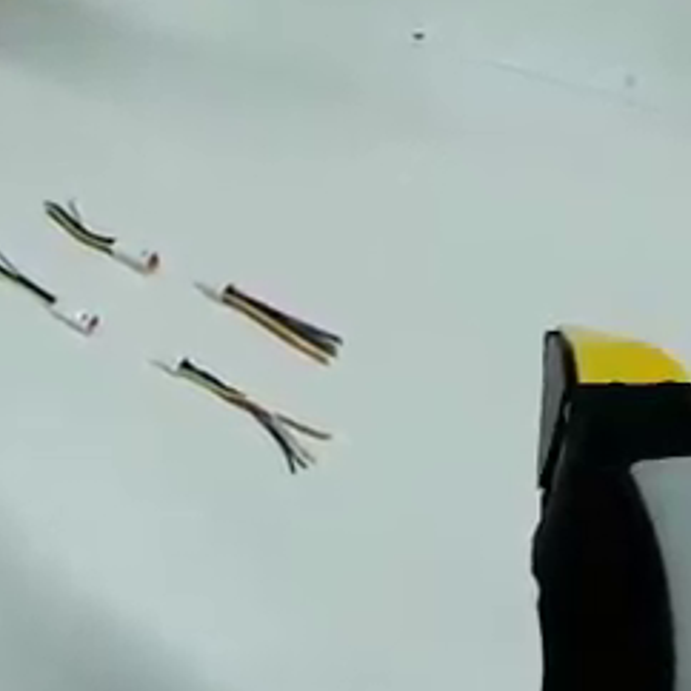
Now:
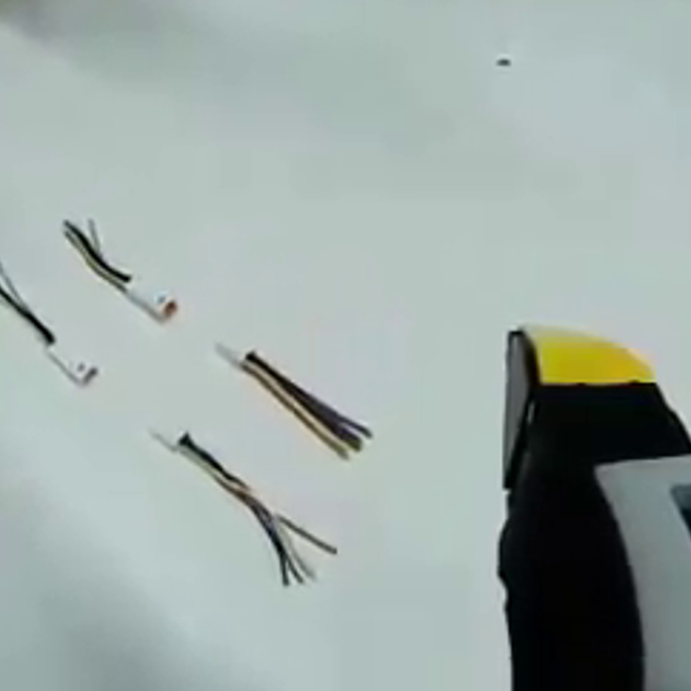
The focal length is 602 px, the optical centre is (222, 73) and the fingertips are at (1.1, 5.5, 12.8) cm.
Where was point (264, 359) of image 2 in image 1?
[240, 291]
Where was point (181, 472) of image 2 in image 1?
[183, 390]
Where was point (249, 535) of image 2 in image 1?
[252, 433]
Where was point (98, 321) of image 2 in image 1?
[91, 279]
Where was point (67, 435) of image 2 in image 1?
[77, 375]
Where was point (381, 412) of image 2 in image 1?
[353, 322]
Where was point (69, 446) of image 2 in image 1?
[83, 384]
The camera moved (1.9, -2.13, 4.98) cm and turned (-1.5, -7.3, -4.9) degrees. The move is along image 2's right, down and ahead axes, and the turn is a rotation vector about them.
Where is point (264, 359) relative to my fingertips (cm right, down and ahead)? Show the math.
In image 1: (240, 291)
Lens distortion: too large to triangulate
Estimated depth: about 25.1 cm
Right of the camera: about 1.9 cm
Down from the camera: about 13.0 cm
Offset = (right, down, depth) - fingertips = (1.9, 13.0, 25.1) - (1.1, 5.5, 12.8) = (0.8, 7.5, 12.3) cm
Between the fingers? no
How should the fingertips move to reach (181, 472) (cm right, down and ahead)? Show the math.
In image 1: (183, 390)
Lens distortion: too large to triangulate
Estimated depth: about 20.3 cm
Right of the camera: about -1.7 cm
Down from the camera: about 16.1 cm
Offset = (right, down, depth) - fingertips = (-1.7, 16.1, 20.3) - (1.1, 5.5, 12.8) = (-2.8, 10.6, 7.5) cm
Between the fingers? no
